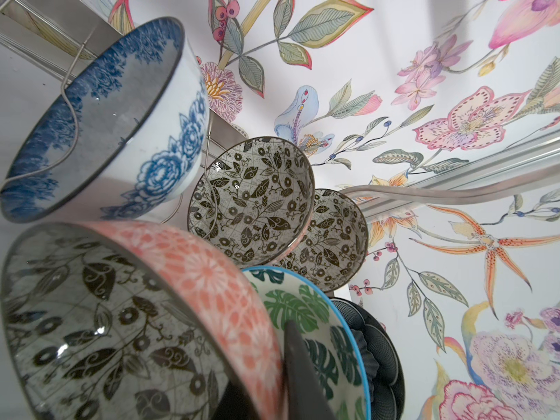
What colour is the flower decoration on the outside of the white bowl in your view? The flower decoration on the white bowl is blue.
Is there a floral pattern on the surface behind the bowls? Yes, there is.
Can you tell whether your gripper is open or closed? No, I can't see my gripper clearly enough to tell whether it is open or closed.
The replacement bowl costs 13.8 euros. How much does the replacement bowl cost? 13.8 euros
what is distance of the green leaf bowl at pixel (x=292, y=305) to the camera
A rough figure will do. 18 cm.
